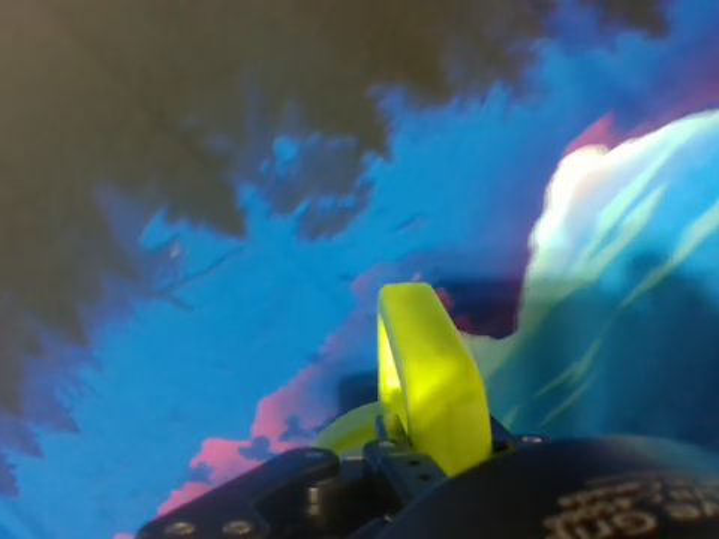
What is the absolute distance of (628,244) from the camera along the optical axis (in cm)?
41.9

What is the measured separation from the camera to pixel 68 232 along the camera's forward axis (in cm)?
37.6

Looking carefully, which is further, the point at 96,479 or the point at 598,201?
the point at 598,201

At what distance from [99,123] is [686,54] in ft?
1.161

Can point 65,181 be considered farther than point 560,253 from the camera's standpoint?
No

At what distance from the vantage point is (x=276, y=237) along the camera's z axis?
0.392 meters

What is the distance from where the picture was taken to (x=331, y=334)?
396mm

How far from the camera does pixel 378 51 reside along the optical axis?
15.81 inches

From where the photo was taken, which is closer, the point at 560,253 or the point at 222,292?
the point at 222,292

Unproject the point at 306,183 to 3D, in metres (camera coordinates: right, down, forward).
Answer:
(-0.031, -0.050, 0.394)

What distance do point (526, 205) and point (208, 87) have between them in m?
0.199

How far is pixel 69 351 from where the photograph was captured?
0.376 meters

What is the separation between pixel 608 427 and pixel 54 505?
326 mm

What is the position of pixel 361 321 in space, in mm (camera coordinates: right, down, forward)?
(1, 30, 398)

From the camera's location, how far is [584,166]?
416mm

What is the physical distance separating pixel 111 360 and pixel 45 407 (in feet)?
0.147

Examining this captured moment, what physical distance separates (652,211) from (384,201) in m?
0.164

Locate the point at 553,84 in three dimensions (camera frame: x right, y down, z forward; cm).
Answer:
(11.6, -11.1, 41.5)

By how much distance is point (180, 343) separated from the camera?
38.4cm

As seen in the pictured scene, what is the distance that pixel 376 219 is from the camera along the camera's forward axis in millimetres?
399

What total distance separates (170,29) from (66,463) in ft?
0.834
